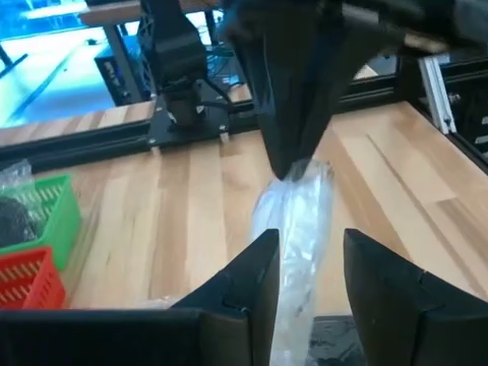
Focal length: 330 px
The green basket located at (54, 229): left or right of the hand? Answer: Pretty sure it's left.
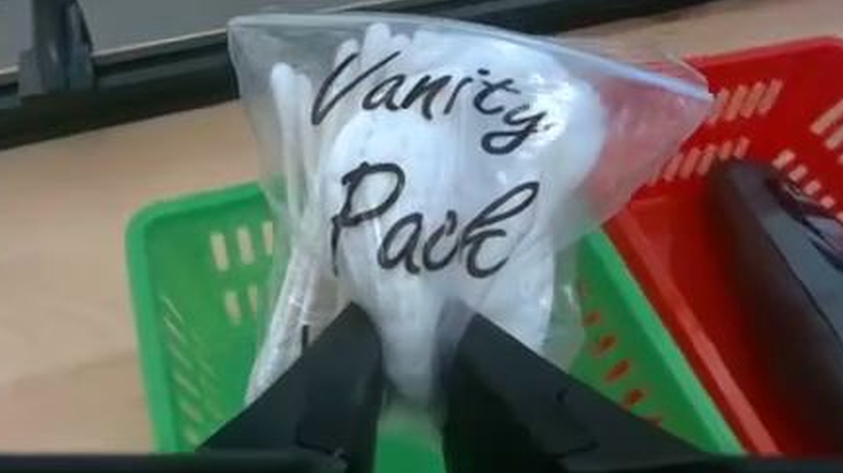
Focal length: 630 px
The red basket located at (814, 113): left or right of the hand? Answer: Pretty sure it's right.
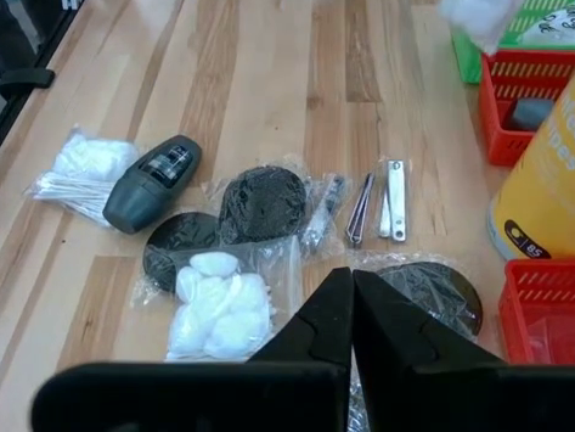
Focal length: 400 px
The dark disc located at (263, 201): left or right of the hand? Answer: Pretty sure it's left.
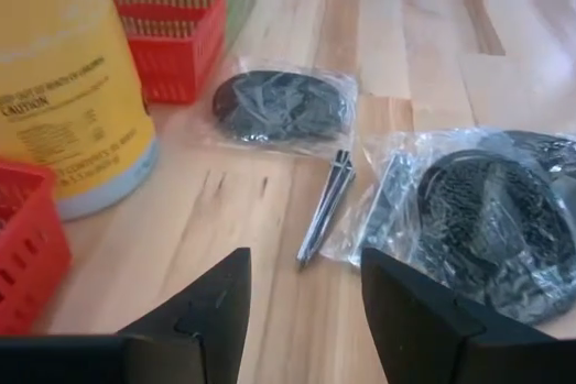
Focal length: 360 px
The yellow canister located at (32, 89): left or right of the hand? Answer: Pretty sure it's left.
